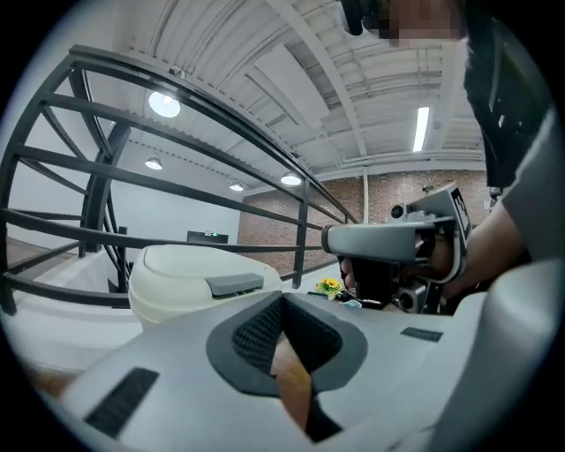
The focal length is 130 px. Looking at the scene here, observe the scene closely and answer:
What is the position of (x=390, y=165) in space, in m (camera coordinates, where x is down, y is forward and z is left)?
(-1.759, 3.164, -3.247)

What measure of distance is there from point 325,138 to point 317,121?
75.3 cm

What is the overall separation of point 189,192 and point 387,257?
0.532m

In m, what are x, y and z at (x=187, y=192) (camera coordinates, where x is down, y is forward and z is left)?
(-0.110, 0.397, 0.326)

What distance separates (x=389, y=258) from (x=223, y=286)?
6.10 inches

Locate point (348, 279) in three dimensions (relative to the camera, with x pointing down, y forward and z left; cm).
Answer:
(6.8, 14.7, -8.1)

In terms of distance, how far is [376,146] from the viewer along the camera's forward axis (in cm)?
297.4

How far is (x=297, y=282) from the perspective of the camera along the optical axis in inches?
36.56

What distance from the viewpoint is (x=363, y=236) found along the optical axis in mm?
102

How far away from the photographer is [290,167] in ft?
2.836

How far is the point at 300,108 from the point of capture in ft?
6.883

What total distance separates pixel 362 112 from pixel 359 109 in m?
0.102

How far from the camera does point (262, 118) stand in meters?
2.795

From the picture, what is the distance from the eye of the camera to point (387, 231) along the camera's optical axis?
0.092 metres

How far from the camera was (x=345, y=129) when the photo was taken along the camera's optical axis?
276.3 cm

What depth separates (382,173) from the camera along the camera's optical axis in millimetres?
3399
